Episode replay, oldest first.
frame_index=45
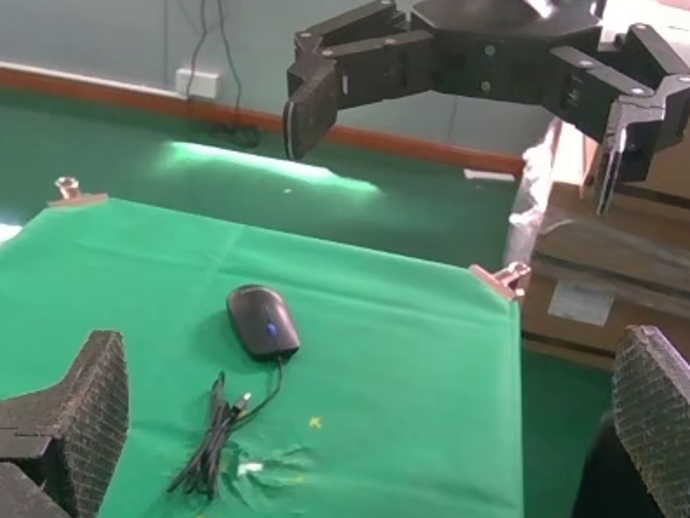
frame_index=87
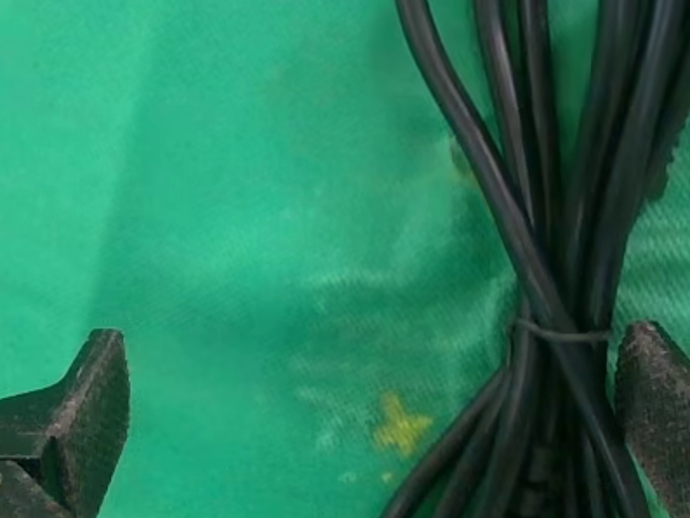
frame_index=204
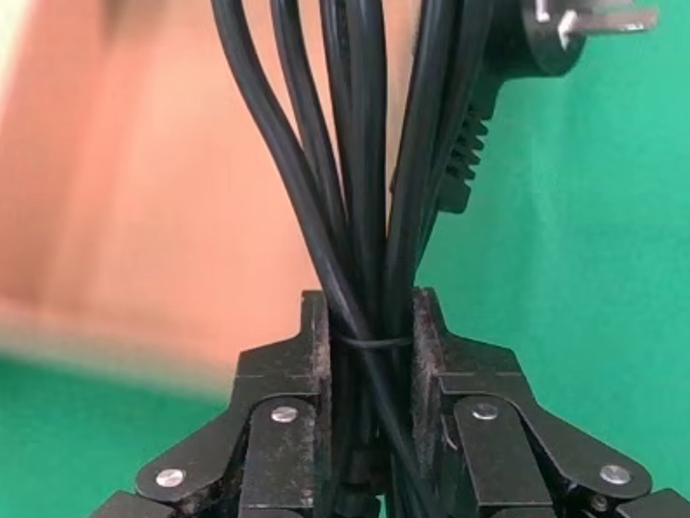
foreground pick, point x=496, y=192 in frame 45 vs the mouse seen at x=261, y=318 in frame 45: the mouse seen at x=261, y=318 in frame 45
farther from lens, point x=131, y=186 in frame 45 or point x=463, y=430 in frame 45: point x=131, y=186 in frame 45
